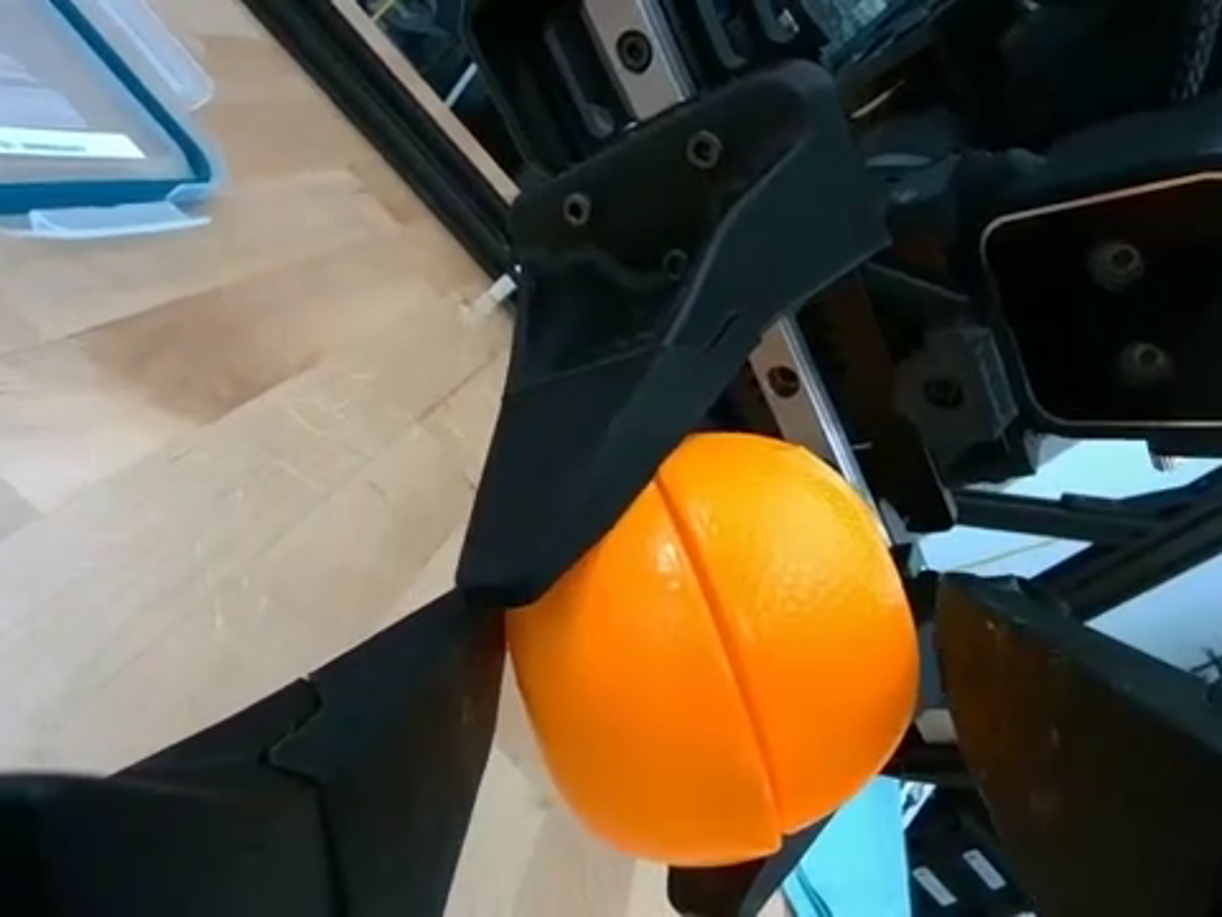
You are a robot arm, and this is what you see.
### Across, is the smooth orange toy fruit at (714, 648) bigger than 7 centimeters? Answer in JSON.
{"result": false}

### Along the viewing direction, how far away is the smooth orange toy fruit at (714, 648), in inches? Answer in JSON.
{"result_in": 3.6}

